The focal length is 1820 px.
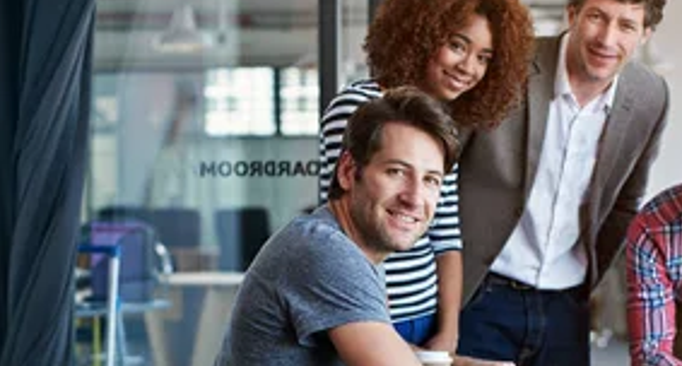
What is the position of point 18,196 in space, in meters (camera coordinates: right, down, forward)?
(-0.95, 0.04, 5.34)

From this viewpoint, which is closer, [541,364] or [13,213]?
[541,364]

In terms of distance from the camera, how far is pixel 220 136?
579 cm

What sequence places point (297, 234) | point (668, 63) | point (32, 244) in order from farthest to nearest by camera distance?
point (668, 63) > point (32, 244) > point (297, 234)

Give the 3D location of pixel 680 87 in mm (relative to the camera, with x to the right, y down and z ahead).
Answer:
(1102, -308, 5936)

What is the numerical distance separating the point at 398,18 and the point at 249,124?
2019mm

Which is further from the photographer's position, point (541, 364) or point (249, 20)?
point (249, 20)

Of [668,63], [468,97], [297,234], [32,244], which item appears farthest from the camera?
[668,63]

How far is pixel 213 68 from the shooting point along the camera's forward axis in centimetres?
580

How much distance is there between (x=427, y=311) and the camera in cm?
381

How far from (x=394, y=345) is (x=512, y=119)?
1499 mm

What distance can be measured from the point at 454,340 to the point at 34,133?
185cm

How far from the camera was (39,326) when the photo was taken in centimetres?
531

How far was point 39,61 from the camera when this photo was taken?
533 centimetres

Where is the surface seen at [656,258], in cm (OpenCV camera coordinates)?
(68, 16, 391)

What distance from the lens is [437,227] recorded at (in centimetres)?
395

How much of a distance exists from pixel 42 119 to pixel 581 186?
5.82 ft

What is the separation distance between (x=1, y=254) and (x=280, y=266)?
2.70 m

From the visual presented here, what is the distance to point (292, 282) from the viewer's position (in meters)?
2.82

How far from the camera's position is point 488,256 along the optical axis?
163 inches

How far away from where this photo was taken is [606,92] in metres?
4.24

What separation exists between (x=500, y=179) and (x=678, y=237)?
1.56 feet

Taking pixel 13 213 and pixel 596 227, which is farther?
pixel 13 213
